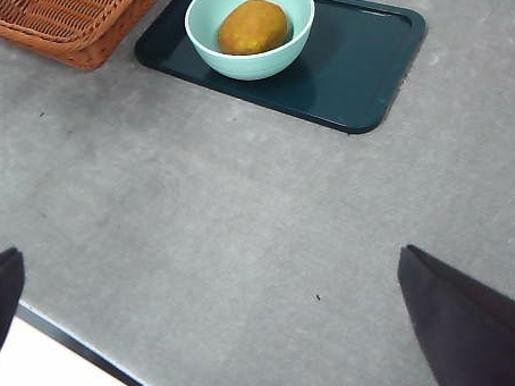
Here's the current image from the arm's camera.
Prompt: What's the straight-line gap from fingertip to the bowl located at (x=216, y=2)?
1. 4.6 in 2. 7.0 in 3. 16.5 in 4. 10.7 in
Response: 3

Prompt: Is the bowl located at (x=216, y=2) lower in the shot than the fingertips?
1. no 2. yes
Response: 1

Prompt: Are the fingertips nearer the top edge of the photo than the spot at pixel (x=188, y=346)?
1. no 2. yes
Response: 2

